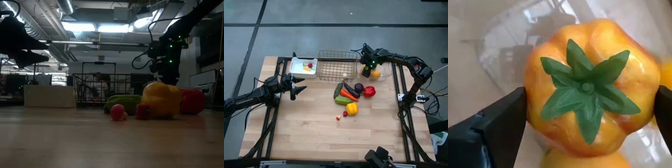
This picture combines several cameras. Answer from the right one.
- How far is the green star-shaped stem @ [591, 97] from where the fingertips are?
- 16 millimetres
